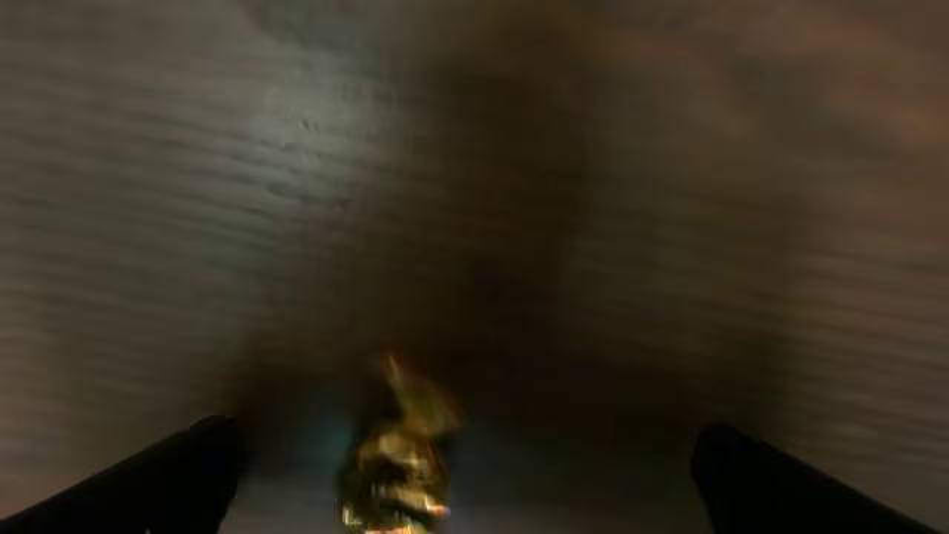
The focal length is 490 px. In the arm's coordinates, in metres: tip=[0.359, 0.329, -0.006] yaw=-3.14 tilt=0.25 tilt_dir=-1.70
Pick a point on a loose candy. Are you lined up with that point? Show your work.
Loose candy: pixel (395, 460)
Where the gripper would land: (472, 412)
Offset right in the image ≈ -0.015 m
Offset up in the image ≈ -0.005 m
Image right, in the arm's axes = (cos(yaw), sin(yaw)) = (cos(-3.14), sin(-3.14)) = (-1.000, -0.002)
Image up, in the arm's axes = (-sin(yaw), cos(yaw)) = (0.002, -1.000)
Move = offset right × image right + offset up × image up = -0.015 × (-1.000, -0.002) + (-0.005) × (0.002, -1.000) = (0.015, 0.005) m
Target = tip + move = (0.359, 0.329) + (0.015, 0.005) = (0.374, 0.334) m
Length of the move = √(0.015² + 0.005²) = 0.016 m
Lined up (within 0.02 m)? 0.016 < 0.02, so yes
